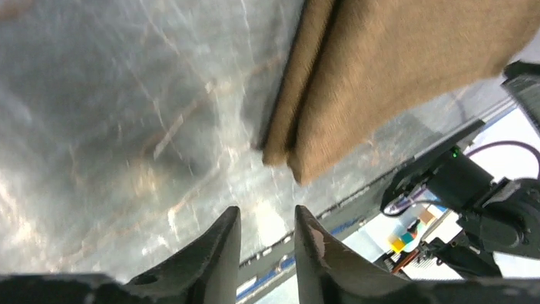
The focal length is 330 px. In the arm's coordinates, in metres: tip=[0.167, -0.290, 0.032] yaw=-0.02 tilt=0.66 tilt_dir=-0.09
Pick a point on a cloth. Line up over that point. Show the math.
Cloth: at (402, 41)
Going straight down, the gripper lands at: (236, 176)
Error right in the image ≈ 0.095 m
Error up in the image ≈ 0.040 m
Image right, in the arm's axes = (cos(yaw), sin(yaw)) = (cos(-0.02), sin(-0.02)) = (1.000, -0.020)
Image up, in the arm's axes = (-sin(yaw), cos(yaw)) = (0.020, 1.000)
Move = error right * image right + error up * image up = 0.095 * (1.000, -0.020) + 0.040 * (0.020, 1.000) = (0.096, 0.038) m
New position = tip + move = (0.167, -0.290) + (0.096, 0.038) = (0.263, -0.252) m
Length of the move = sqrt(0.096^2 + 0.038^2) = 0.103 m
Lined up before the move (within 0.02 m)? 0.103 >= 0.02, so no
